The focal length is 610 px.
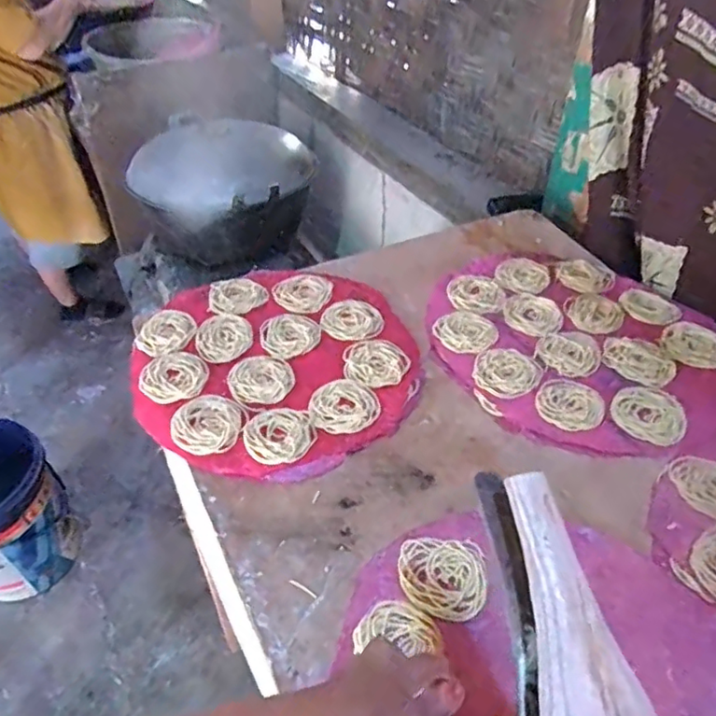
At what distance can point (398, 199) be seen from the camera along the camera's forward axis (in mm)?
1441

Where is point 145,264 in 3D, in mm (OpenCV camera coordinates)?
(-587, -257, 1666)

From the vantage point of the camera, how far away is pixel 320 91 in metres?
1.744

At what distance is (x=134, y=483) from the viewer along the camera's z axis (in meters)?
1.695

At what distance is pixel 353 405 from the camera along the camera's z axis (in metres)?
0.678

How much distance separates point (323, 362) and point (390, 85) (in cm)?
110.9

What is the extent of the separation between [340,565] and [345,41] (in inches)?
63.68

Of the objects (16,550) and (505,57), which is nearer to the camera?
(505,57)

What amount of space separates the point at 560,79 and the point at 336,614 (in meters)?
0.981

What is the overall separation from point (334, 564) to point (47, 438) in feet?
5.383

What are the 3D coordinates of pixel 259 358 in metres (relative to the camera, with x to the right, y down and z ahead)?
(-0.118, 0.001, 0.725)

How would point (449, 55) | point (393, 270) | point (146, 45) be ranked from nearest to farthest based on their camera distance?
point (393, 270)
point (449, 55)
point (146, 45)

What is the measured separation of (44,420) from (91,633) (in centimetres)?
79.4

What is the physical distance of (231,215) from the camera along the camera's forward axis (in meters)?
1.364

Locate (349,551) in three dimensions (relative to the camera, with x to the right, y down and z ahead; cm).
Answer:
(-0.8, 18.0, 56.2)

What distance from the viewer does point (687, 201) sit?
0.781 metres

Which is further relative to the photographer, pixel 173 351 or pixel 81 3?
pixel 81 3

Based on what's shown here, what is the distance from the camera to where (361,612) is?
0.509 m

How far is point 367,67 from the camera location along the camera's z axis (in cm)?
165.9

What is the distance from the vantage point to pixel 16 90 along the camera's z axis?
183.3 cm

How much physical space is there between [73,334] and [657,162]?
2.003m

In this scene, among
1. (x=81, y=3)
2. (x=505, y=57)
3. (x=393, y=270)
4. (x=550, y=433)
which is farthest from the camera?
(x=81, y=3)

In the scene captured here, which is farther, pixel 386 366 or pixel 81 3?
pixel 81 3
